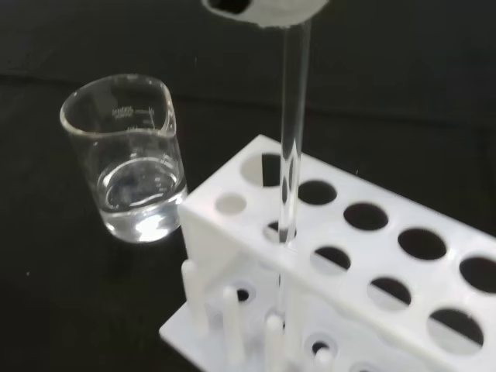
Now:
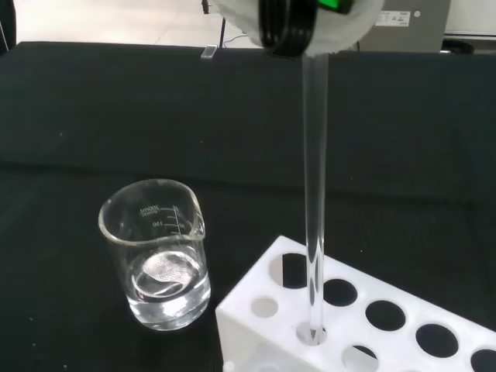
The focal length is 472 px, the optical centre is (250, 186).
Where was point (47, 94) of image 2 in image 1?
[39, 12]
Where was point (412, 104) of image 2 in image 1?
[429, 27]
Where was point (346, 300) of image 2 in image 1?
[323, 201]
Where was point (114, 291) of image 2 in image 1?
[86, 203]
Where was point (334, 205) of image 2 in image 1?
[332, 126]
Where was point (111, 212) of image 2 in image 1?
[77, 107]
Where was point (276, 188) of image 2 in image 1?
[271, 108]
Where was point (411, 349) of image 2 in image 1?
[391, 250]
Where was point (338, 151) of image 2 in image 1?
[342, 73]
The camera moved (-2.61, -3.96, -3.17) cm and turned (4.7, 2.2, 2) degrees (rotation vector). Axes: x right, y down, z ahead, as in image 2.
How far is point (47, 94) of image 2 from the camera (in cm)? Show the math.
In image 1: (39, 12)
Lens distortion: small
Corrected for the turn = (39, 12) rotated by (-4.7, -2.2, -2) degrees = (17, 60)
Parallax in y = 60 − 94 = -34 px
Pixels from centre = 60 − 186 = -126 px
Depth = (focal length × move down − pixels from centre × move ahead) ÷ parallax = (472 × (-3.96) − (-126) × (-3.17)) ÷ (-34) = (-1869.12 − 399.42) ÷ (-34) = -2268.54 ÷ (-34) = 66.7 cm
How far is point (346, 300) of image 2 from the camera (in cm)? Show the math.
In image 1: (323, 201)
Lens distortion: small
Corrected for the turn = (323, 201) rotated by (-4.7, -2.2, -2) degrees = (306, 238)
Parallax in y = 238 − 300 = -62 px
Pixels from centre = 238 − 186 = 52 px
Depth = (focal length × move down − pixels from centre × move ahead) ÷ parallax = (472 × (-3.96) − 52 × (-3.17)) ÷ (-62) = (-1869.12 − (-164.84)) ÷ (-62) = -1704.28 ÷ (-62) = 27.5 cm
